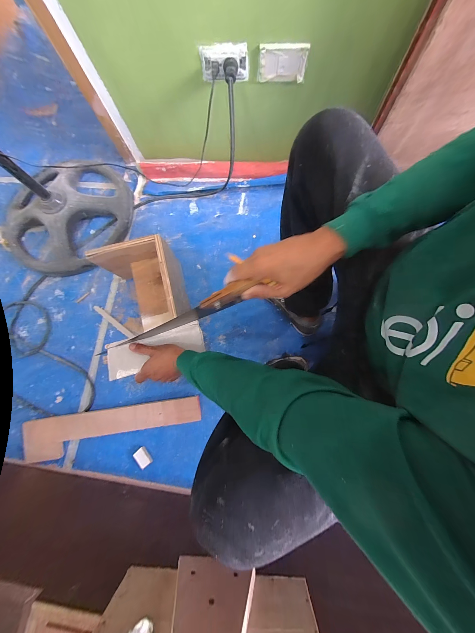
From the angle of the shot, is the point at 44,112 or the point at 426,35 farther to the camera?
the point at 44,112

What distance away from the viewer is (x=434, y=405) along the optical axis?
17.2 centimetres

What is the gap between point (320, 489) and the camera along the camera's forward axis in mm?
202

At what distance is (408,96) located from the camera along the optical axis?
1.666 feet

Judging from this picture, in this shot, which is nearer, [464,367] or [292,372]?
[464,367]

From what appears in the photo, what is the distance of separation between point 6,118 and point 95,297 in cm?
91.9

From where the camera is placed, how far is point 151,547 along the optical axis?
44.6cm

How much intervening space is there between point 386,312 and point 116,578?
23.90 inches

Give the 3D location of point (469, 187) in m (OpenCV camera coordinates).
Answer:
(0.268, -0.149, 0.257)

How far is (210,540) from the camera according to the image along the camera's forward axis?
241 millimetres

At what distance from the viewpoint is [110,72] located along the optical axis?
1.824 ft

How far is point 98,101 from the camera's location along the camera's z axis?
672mm

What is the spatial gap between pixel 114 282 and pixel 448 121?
1.04 meters

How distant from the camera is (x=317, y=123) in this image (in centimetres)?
35.5

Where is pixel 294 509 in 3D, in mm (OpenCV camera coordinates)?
(65, 220, 254)

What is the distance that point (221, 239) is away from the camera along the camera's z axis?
810mm

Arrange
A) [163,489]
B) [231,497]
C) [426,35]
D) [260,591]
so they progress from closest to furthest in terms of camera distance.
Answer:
1. [231,497]
2. [260,591]
3. [426,35]
4. [163,489]

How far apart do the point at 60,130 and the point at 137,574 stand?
1427 millimetres

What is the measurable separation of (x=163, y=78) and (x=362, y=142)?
1.885ft

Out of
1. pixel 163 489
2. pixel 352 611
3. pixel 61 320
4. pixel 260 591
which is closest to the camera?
pixel 260 591

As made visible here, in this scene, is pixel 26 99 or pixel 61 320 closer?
pixel 61 320

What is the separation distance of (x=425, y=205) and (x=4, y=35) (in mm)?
1867

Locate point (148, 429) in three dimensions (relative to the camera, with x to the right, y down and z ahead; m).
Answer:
(-0.276, 0.352, 0.692)
